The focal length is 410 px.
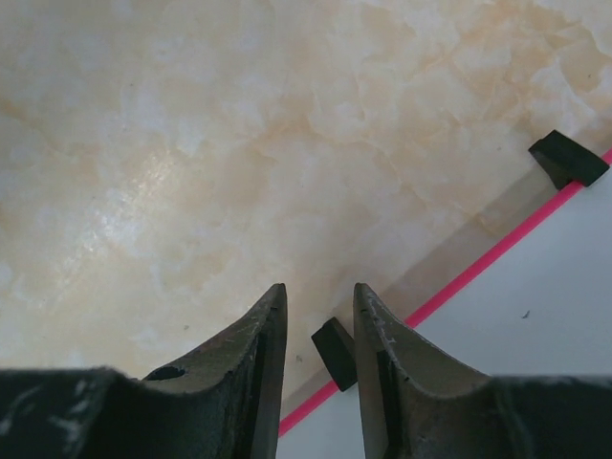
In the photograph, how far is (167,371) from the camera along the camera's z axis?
0.07 m

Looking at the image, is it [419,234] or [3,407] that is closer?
[3,407]

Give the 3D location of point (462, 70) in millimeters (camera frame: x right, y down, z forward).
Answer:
(86, -87, 220)

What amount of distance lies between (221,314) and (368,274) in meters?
0.08

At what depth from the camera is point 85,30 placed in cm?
23.6

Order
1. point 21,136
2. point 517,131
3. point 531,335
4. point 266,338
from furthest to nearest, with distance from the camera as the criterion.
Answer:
1. point 21,136
2. point 517,131
3. point 531,335
4. point 266,338

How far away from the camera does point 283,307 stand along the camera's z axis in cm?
12.2

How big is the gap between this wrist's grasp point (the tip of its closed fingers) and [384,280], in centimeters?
8.3

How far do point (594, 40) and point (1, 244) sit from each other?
346 millimetres

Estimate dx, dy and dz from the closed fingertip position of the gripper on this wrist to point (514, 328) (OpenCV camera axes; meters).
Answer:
(0.082, 0.020, 0.018)

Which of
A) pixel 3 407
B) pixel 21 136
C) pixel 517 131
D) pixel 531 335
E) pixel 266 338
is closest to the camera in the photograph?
pixel 3 407

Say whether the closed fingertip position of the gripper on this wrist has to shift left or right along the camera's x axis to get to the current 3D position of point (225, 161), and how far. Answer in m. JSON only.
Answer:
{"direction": "left", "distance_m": 0.049}

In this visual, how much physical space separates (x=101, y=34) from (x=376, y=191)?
0.17 meters

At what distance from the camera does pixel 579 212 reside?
182 millimetres

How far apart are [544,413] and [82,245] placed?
248 mm

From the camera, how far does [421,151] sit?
8.72 inches

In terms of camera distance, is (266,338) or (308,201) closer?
(266,338)

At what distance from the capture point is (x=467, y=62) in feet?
0.72

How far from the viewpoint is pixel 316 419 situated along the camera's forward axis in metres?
0.19

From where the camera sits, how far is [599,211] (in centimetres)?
17.8

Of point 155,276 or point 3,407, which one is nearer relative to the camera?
point 3,407

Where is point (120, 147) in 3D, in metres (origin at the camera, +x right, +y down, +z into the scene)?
(-0.101, -0.045, 0.234)

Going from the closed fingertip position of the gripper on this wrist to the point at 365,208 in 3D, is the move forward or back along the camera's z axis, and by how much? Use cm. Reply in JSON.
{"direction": "forward", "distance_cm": 7.5}

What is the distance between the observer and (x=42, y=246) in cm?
23.7

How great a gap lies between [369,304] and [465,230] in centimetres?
13.1

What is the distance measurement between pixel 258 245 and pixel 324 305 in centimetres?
4.9

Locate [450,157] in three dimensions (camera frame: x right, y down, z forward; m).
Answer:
(0.079, -0.039, 0.220)
